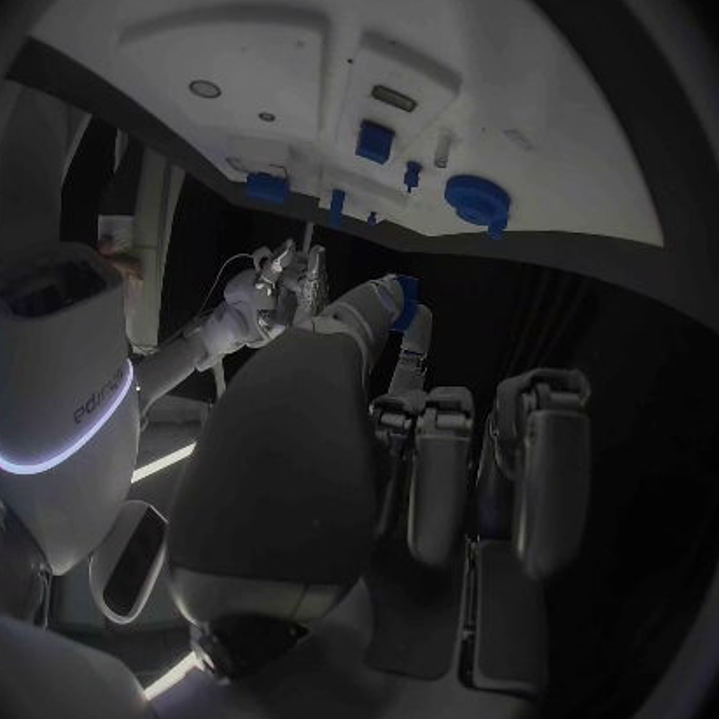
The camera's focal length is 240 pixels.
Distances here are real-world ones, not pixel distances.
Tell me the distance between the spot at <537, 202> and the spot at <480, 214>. roughly 53 mm
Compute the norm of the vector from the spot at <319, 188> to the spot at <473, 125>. roughly 265 mm
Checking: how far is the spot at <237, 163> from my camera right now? roughly 200 mm
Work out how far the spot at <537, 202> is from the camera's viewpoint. roughly 150 mm
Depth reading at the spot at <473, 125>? roughly 108 mm
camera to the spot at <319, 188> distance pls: roughly 319 mm
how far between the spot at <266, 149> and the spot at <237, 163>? roughly 38 mm
